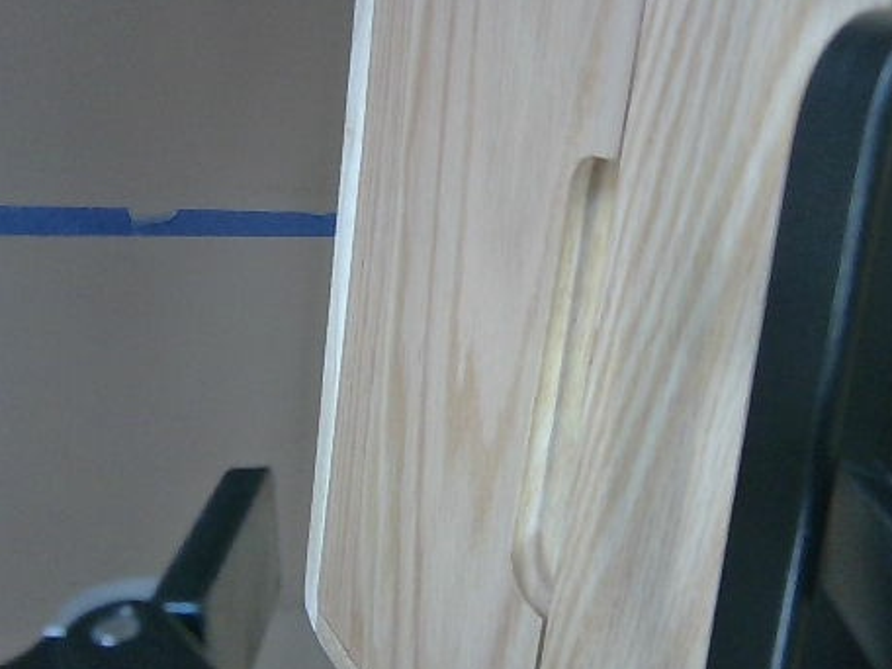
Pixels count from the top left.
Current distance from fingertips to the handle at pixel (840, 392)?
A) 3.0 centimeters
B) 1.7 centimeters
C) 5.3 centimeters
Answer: C)
